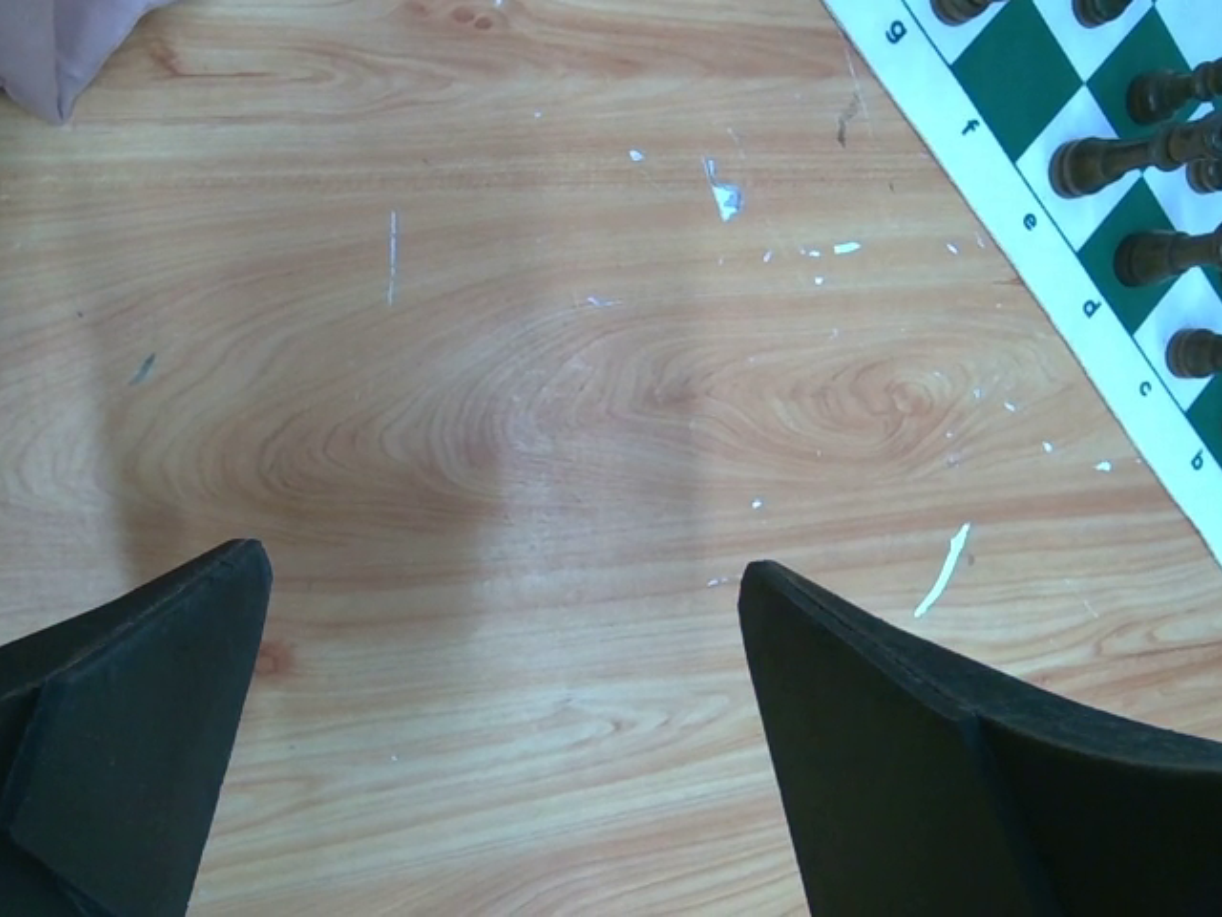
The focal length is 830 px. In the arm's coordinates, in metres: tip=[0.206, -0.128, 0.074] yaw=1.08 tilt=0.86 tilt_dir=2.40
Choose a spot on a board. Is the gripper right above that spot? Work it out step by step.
Board: at (1009, 85)
Where the gripper would land: (429, 524)
Offset right in the image ≈ 0.175 m
Offset up in the image ≈ 0.132 m
Image right, in the arm's axes = (cos(yaw), sin(yaw)) = (cos(1.08), sin(1.08)) = (0.471, 0.882)
Image up, in the arm's axes = (-sin(yaw), cos(yaw)) = (-0.882, 0.471)
Move = offset right × image right + offset up × image up = 0.175 × (0.471, 0.882) + 0.132 × (-0.882, 0.471) = (-0.034, 0.217) m
Goal = tip + move = (0.206, -0.128) + (-0.034, 0.217) = (0.172, 0.089) m
Length of the move = √((-0.034)² + 0.217²) = 0.220 m
Lined up (within 0.02 m)? 0.220 ≥ 0.02, so no
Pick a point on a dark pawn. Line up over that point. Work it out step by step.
Dark pawn: at (1165, 86)
Where the gripper would land: (429, 524)
Offset right in the image ≈ 0.228 m
Offset up in the image ≈ 0.135 m
Image right, in the arm's axes = (cos(yaw), sin(yaw)) = (cos(1.08), sin(1.08)) = (0.471, 0.882)
Image up, in the arm's axes = (-sin(yaw), cos(yaw)) = (-0.882, 0.471)
Move = offset right × image right + offset up × image up = 0.228 × (0.471, 0.882) + 0.135 × (-0.882, 0.471) = (-0.012, 0.265) m
Goal = tip + move = (0.206, -0.128) + (-0.012, 0.265) = (0.194, 0.137) m
Length of the move = √((-0.012)² + 0.265²) = 0.265 m
Lined up already (within 0.02 m)? 0.265 ≥ 0.02, so no
